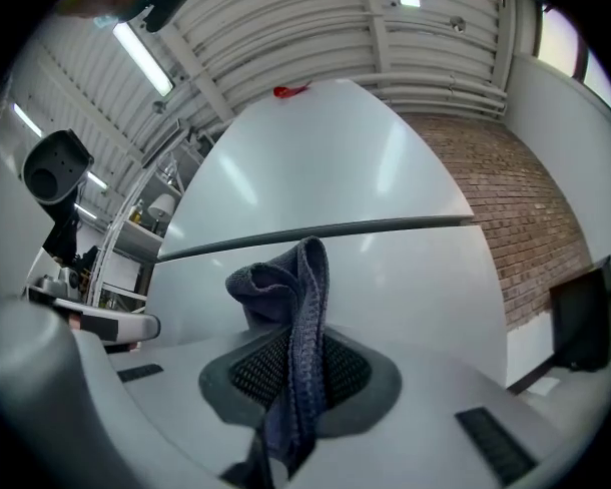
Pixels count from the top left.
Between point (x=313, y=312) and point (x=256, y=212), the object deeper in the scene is point (x=256, y=212).
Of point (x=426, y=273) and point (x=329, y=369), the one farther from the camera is point (x=426, y=273).
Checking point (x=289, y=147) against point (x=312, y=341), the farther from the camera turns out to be point (x=289, y=147).
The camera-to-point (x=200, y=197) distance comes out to 26.6 cm.
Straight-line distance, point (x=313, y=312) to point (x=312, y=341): 1.8 cm.
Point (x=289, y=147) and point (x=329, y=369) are 30.9 cm apart.
